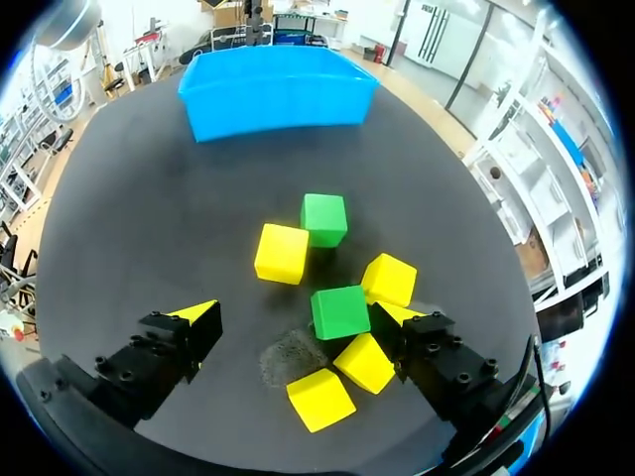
**Which would the camera see as farther away: the surface at (463, 175) or the surface at (132, 288)?**
The surface at (463, 175)

**Which would the camera see as farther away: the surface at (460, 252) or the surface at (169, 248)?**
The surface at (460, 252)

**Which would the camera see as farther away: the surface at (296, 100) or the surface at (274, 215)?**
The surface at (296, 100)

